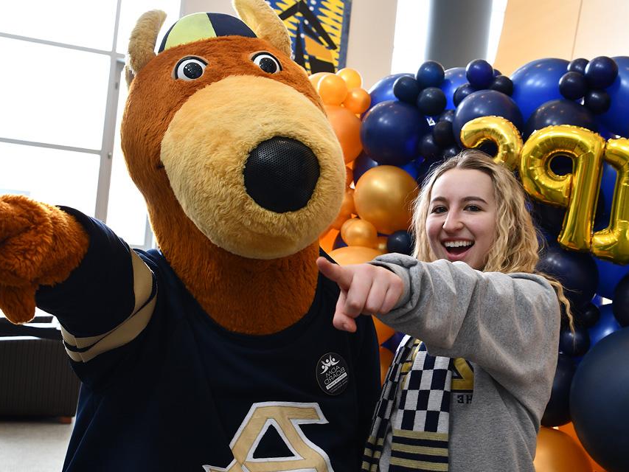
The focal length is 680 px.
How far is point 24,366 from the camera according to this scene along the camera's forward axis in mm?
4185

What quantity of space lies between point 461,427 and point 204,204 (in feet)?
1.86

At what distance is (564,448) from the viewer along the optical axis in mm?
2245

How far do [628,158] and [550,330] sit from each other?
1243 millimetres

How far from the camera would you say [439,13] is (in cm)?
474

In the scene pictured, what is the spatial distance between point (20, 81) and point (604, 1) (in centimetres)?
521

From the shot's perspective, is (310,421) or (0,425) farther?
(0,425)

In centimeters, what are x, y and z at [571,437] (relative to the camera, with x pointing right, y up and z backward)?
(91, -71, -237)

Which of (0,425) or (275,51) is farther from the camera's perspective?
(0,425)

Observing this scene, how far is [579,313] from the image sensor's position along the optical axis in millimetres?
2337

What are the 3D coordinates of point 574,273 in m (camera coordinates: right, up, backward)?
(0.87, -0.12, -2.24)

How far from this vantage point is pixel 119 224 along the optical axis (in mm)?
6245

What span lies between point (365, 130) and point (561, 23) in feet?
15.1

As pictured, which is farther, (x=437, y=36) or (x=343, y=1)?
(x=343, y=1)

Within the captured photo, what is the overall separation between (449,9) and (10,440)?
12.7ft

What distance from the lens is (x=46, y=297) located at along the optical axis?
2.64ft

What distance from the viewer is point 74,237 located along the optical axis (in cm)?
80

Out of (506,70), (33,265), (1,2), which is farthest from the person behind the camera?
(506,70)

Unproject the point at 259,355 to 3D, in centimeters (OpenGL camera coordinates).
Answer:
(-8, -18, -103)

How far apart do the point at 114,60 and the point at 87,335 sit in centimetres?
559

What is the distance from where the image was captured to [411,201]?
8.64ft

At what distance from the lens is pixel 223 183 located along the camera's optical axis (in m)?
0.88

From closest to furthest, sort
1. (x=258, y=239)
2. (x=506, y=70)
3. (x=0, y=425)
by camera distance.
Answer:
(x=258, y=239)
(x=0, y=425)
(x=506, y=70)
